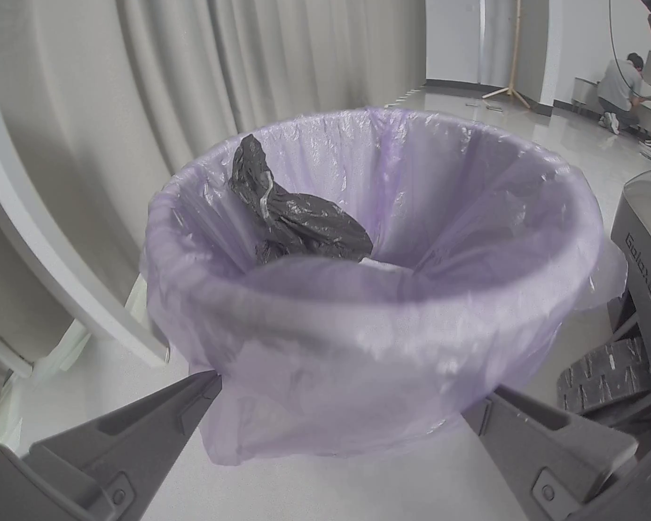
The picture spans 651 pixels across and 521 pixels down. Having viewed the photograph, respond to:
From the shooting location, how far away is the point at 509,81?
1537mm

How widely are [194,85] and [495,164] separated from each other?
43.4cm

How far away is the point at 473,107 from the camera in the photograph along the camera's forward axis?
53.68 inches

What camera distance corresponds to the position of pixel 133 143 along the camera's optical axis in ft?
0.934

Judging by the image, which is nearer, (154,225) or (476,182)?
(154,225)

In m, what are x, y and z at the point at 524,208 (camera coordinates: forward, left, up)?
(0.116, -0.117, 0.030)

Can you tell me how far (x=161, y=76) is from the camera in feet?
1.016

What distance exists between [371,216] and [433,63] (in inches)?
105.48

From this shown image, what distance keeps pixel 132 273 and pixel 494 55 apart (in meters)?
2.873

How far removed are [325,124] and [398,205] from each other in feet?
0.330

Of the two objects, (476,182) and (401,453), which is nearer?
(476,182)

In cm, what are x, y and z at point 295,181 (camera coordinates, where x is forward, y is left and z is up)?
(20.9, 2.7, 7.0)

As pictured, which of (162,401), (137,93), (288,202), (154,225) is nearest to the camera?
(162,401)

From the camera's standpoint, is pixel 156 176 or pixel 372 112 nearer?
pixel 372 112

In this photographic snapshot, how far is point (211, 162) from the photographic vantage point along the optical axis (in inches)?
5.78

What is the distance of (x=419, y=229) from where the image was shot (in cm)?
21.5

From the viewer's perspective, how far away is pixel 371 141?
0.679 feet

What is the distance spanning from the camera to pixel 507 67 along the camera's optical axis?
4.801ft

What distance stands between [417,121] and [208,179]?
176mm

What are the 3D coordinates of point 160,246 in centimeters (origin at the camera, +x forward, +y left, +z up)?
(7.6, 5.9, 0.5)

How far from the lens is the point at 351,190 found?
226 millimetres

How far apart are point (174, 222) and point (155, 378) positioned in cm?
30.5

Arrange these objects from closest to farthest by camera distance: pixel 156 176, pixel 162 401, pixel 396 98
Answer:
pixel 162 401 → pixel 156 176 → pixel 396 98
